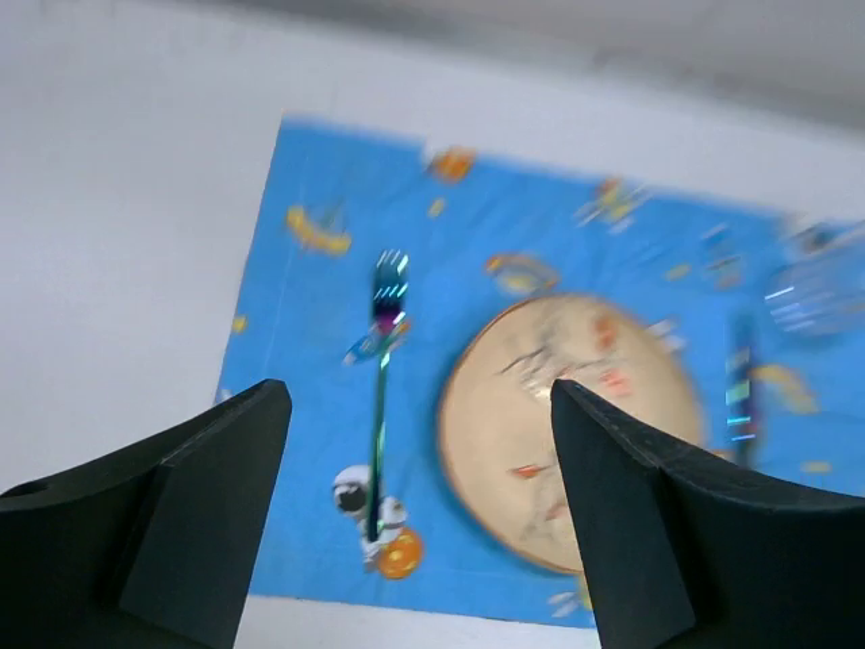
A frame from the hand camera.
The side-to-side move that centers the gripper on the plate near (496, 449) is 5.0 cm right.
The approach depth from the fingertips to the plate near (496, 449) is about 9.3 cm.
